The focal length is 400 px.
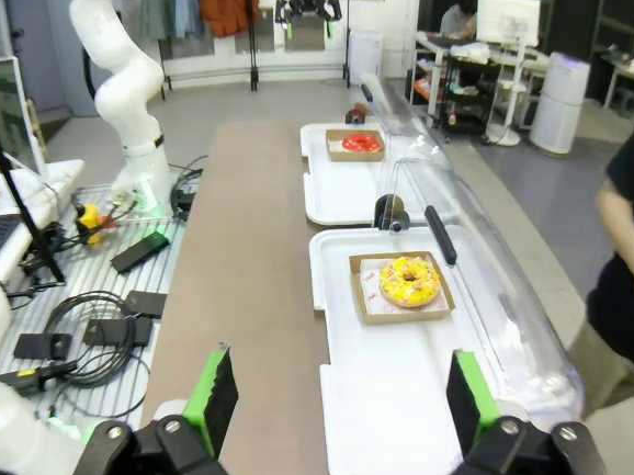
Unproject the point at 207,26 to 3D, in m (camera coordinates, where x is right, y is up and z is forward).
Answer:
(-1.061, 2.050, 3.393)

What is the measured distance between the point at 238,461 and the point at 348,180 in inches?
24.75

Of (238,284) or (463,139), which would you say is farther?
(463,139)

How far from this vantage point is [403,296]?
58.1cm

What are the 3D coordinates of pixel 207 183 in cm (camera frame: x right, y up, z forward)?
(-25.3, 12.5, 89.3)

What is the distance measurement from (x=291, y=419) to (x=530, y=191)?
2.627 meters

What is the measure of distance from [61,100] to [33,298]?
4068 millimetres

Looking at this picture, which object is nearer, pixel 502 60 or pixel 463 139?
pixel 502 60

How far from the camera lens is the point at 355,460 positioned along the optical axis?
1.339 feet

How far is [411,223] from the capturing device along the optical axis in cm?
71.9

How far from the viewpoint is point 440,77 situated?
10.234 feet

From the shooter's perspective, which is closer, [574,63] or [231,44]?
[574,63]

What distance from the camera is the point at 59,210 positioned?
1019 mm

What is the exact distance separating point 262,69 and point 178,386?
391.2 centimetres

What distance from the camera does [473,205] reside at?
1.699ft

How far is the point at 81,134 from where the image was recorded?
11.103 ft

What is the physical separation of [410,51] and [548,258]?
282.1 cm

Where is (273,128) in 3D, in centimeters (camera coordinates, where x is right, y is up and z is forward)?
(-12.6, 31.5, 112.1)

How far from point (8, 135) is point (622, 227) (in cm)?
148.7

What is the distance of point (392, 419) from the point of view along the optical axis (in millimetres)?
449

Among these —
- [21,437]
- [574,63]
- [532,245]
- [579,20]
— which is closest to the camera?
[21,437]

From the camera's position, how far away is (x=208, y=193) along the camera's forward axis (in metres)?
0.861

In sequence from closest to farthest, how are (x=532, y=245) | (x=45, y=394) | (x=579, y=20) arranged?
(x=45, y=394), (x=532, y=245), (x=579, y=20)
